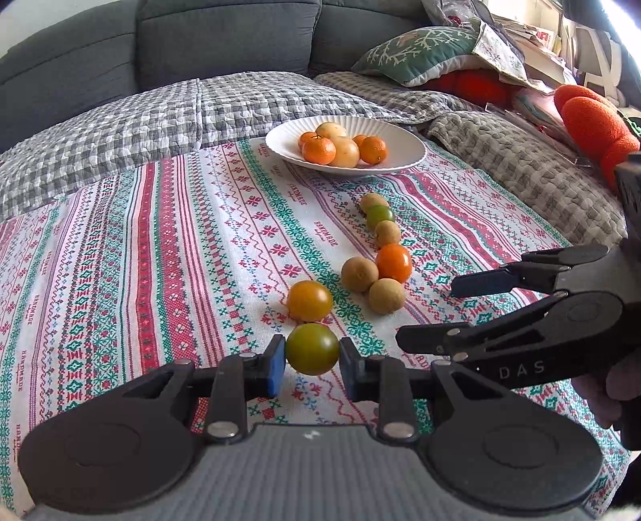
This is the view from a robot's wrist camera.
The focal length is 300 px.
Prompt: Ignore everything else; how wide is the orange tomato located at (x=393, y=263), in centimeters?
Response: 2.9

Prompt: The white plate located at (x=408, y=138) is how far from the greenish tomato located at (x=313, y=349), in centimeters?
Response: 36.2

